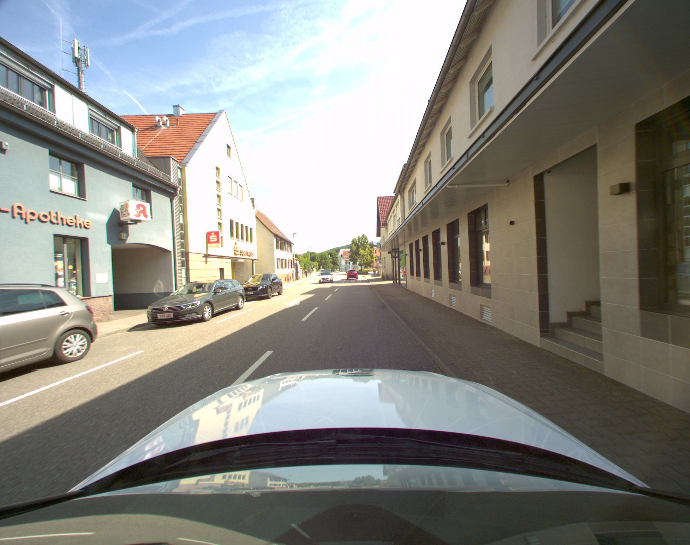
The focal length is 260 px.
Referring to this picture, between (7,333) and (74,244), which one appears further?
(74,244)

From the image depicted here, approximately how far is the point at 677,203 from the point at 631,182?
1777 centimetres

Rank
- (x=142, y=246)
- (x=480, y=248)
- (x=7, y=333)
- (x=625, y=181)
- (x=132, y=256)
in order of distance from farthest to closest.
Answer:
(x=132, y=256) → (x=142, y=246) → (x=480, y=248) → (x=7, y=333) → (x=625, y=181)

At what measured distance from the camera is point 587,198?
3.26 meters

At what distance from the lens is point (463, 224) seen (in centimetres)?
760

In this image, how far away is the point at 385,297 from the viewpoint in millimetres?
13847

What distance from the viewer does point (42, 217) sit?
7.80 meters

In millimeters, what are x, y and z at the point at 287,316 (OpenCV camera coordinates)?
(-2182, 1566, 8998)

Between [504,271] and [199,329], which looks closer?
[504,271]

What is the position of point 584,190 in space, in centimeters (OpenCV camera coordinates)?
(299, -101, 329)

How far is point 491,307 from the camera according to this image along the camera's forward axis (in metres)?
5.92

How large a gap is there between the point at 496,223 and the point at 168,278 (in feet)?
49.1

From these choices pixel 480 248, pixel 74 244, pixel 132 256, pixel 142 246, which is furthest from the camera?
pixel 132 256

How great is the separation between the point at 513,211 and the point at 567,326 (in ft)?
7.26

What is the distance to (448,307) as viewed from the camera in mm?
8834

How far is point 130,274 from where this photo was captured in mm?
13559

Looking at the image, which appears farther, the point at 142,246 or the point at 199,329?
the point at 142,246

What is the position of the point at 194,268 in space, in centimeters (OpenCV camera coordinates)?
(-929, -15, 1550)

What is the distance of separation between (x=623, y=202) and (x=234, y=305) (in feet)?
38.3

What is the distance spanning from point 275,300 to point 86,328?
30.3 feet

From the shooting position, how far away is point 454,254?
27.8ft

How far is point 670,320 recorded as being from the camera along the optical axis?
7.88ft

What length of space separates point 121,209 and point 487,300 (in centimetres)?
1336
